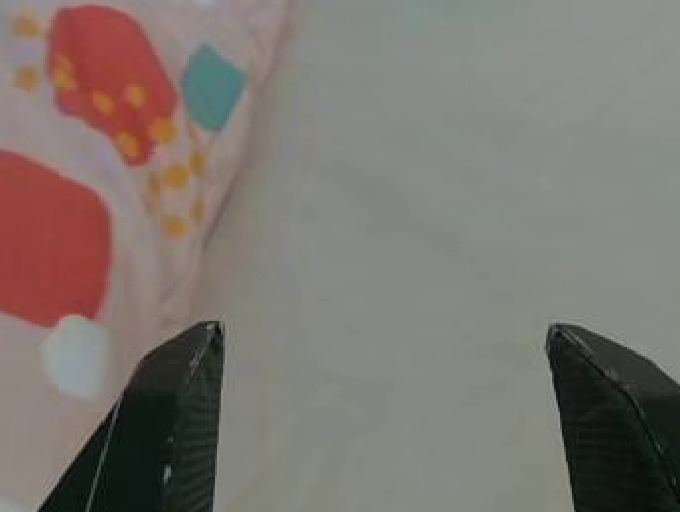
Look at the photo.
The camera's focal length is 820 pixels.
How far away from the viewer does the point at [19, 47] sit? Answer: Approximately 30.3 centimeters.
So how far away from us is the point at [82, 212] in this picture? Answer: It's about 28.0 centimeters away.
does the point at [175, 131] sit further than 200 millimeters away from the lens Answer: Yes.
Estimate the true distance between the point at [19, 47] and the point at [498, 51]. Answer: Best guess: 21.0 centimeters.
